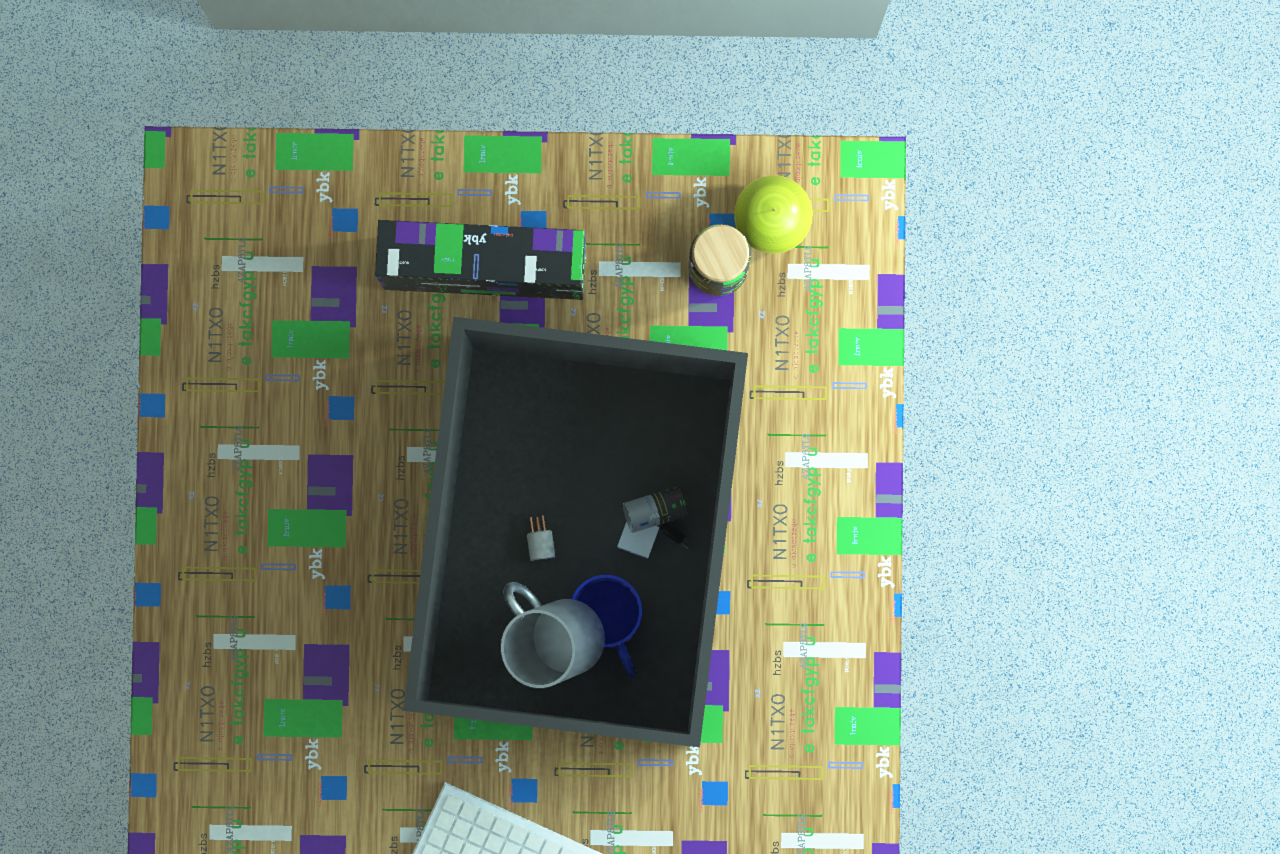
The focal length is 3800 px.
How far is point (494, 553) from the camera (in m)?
4.037
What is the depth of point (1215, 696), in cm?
475.1
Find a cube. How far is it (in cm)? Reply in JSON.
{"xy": [638, 541], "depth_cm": 400.4}
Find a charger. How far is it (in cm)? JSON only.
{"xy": [540, 542], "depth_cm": 400.1}
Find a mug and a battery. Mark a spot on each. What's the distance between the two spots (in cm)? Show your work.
Mug: at (549, 639), depth ~ 393.4 cm
Battery: at (655, 509), depth ~ 397.7 cm
Gap across the image ~ 17.3 cm
Depth gap = 397.7 - 393.4 = 4.3 cm
Total distance = sqrt(gap across the image**2 + depth gap**2) = sqrt(17.3**2 + 4.3**2) = 17.8 cm
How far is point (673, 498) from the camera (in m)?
3.982
